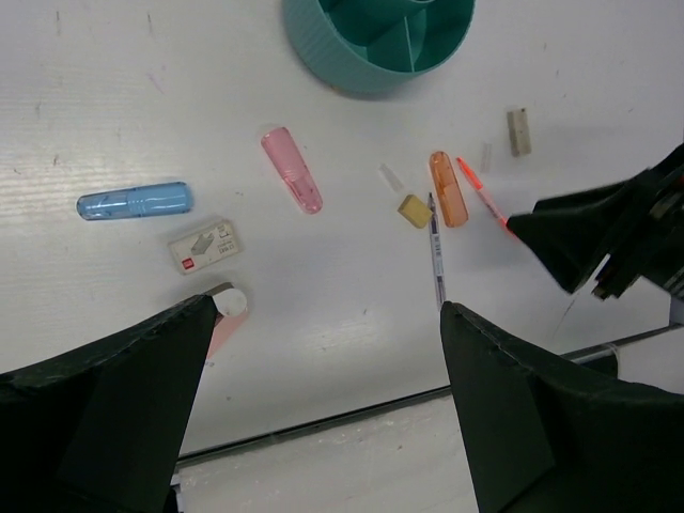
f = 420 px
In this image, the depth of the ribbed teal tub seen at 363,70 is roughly 0.328 meters.
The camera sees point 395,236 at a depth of 0.452 meters.
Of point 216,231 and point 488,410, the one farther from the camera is point 216,231.
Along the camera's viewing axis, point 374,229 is 0.441 meters out.
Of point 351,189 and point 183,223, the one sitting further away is point 351,189.
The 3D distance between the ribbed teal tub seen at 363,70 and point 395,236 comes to 0.180 meters.
